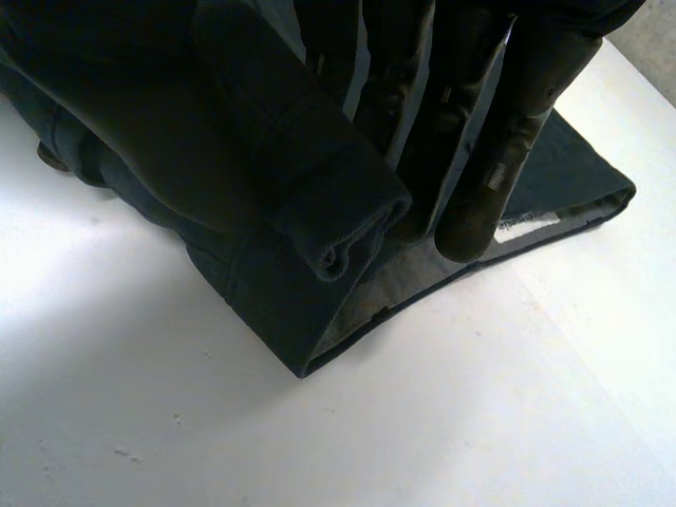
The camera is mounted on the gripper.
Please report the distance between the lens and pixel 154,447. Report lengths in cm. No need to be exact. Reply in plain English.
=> The range from the camera to pixel 154,447 is 13 centimeters.
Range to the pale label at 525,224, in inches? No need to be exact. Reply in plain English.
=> Seen from the camera, the pale label at 525,224 lies at a depth of 10 inches.
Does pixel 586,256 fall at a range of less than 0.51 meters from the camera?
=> yes
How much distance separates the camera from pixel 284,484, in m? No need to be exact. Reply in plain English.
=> The range from the camera to pixel 284,484 is 0.14 meters.
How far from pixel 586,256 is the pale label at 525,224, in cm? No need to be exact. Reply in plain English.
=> A straight line from the pale label at 525,224 to pixel 586,256 would be 5 centimeters long.
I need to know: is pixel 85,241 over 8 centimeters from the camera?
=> yes
